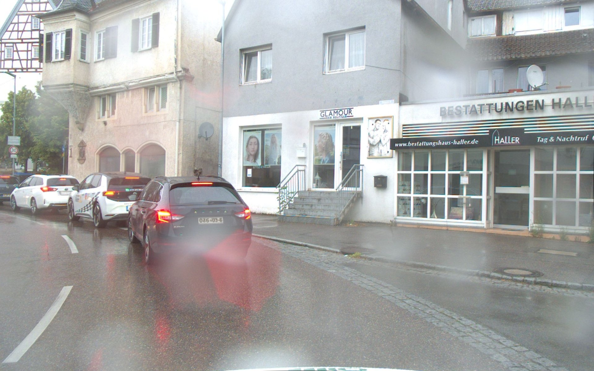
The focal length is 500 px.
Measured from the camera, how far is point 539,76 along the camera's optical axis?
21.7 metres

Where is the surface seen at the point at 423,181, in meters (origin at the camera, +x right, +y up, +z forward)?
(3.82, 0.04, 15.72)

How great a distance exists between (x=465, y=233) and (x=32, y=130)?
32.8 metres

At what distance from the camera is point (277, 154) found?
18.9 metres

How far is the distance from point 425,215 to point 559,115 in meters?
5.26

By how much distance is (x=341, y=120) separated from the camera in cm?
1715

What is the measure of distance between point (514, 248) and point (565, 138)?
3.61 m

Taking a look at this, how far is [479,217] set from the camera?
48.2ft

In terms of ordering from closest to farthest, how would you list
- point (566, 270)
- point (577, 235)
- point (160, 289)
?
point (160, 289) < point (566, 270) < point (577, 235)

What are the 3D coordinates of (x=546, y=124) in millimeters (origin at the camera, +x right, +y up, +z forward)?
(6610, 1486, 13484)

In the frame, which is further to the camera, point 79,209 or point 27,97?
point 27,97

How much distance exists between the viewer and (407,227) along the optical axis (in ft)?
48.4

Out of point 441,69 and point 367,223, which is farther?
point 441,69

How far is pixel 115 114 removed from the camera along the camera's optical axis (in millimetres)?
24926

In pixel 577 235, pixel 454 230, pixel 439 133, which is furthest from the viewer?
pixel 439 133

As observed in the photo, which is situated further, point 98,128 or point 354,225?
point 98,128

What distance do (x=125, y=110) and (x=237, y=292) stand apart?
1849cm

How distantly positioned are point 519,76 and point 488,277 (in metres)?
17.8

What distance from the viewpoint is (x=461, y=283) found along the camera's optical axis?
7632mm

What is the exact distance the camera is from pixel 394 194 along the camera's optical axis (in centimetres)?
1581

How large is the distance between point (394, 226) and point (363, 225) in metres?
0.94

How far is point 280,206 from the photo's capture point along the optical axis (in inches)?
725

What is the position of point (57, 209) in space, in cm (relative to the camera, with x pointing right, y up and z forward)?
(-909, -95, 1858)
